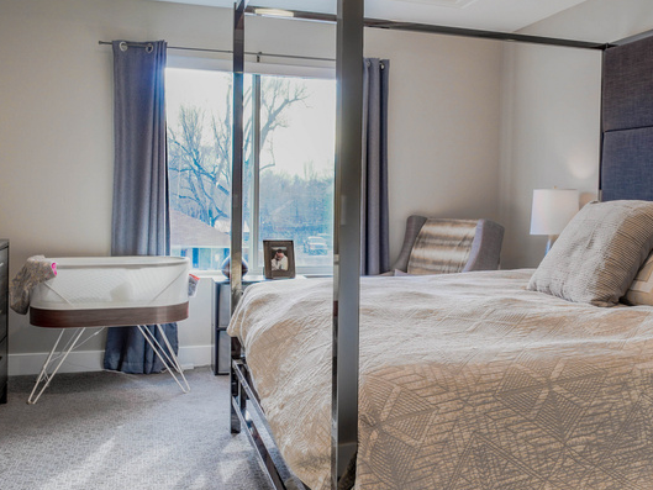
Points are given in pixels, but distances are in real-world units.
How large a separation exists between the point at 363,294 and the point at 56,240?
2653mm

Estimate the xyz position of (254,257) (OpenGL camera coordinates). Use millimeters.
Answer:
(-492, -83, -4928)

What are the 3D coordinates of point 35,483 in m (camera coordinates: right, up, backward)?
(-1.14, -0.94, -2.90)

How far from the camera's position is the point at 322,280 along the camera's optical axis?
300cm

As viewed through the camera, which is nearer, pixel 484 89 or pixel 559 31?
pixel 559 31

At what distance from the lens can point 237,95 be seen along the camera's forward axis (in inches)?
129

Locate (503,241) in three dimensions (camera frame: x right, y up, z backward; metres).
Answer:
(1.30, 0.03, -4.90)

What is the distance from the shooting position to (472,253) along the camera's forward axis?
4403mm

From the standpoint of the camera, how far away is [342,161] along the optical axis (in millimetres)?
1509

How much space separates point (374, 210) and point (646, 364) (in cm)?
333

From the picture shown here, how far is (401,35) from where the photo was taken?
5.05 m

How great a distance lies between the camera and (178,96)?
4777 millimetres

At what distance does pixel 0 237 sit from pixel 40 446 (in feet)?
5.66

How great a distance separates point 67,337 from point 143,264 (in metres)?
0.92

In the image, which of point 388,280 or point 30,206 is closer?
point 388,280

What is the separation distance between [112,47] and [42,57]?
1.39 feet

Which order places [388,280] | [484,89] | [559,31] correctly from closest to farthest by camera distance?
[388,280] → [559,31] → [484,89]

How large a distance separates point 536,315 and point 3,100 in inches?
146

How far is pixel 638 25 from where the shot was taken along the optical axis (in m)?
3.60

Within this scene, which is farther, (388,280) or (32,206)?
(32,206)

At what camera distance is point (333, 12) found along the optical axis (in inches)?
176

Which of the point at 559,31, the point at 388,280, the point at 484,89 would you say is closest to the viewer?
the point at 388,280

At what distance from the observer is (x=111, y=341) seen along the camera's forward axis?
4612 mm
